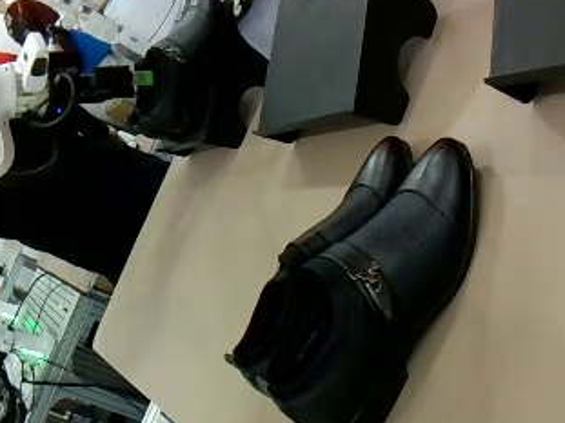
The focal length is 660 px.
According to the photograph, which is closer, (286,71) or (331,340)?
(331,340)

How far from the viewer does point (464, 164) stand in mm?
540

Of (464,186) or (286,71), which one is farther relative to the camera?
(286,71)

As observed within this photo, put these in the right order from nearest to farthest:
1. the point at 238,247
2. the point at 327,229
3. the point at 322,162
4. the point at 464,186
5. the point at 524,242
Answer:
the point at 524,242 < the point at 464,186 < the point at 327,229 < the point at 322,162 < the point at 238,247

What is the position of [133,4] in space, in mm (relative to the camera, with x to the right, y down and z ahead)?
(-1084, -1569, 4689)

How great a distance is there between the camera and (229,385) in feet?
2.41

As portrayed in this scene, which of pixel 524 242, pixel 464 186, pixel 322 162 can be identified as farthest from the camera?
pixel 322 162

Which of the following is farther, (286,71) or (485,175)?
(286,71)

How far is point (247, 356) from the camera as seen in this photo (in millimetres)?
560

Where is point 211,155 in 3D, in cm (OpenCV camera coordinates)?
(-12.1, -9.8, 112.8)

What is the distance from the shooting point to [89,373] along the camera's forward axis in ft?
6.81

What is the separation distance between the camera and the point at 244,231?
894 millimetres

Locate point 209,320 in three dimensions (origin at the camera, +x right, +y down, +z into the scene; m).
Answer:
(-0.095, 0.143, 0.854)

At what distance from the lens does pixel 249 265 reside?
83.2 centimetres

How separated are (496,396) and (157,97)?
0.75m

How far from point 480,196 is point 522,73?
11.8cm

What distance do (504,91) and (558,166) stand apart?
7.9 cm

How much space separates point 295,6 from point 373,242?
0.42 metres

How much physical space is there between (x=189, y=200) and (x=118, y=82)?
0.785ft

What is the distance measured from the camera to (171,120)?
1025 mm

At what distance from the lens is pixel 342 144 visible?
2.560 ft

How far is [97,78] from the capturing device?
999mm

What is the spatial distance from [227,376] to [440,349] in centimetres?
31.9
